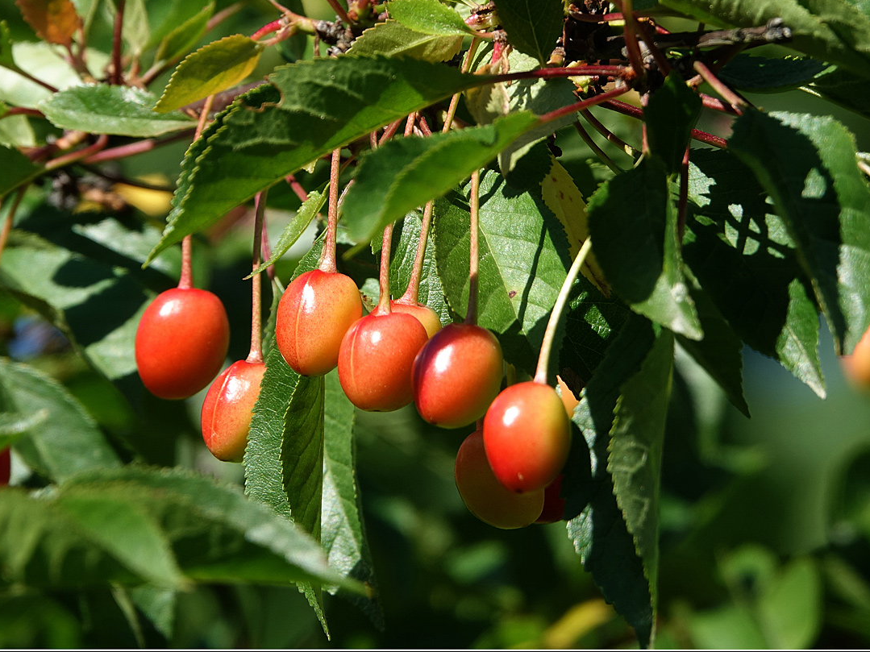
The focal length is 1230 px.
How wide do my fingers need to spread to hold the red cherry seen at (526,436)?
1.4 cm
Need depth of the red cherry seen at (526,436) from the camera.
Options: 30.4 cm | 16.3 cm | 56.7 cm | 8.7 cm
16.3 cm
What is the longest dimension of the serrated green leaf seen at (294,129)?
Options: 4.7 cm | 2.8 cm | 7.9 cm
4.7 cm
